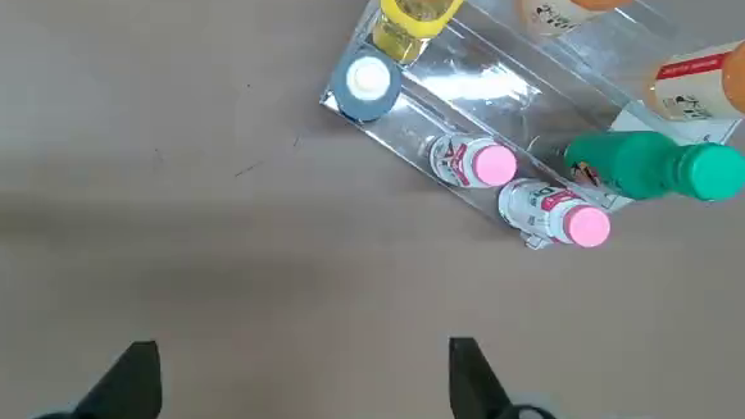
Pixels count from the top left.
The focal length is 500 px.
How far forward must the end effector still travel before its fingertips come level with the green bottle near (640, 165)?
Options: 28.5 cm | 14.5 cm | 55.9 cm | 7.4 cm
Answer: 28.5 cm
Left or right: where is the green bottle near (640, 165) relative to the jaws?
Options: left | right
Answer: right
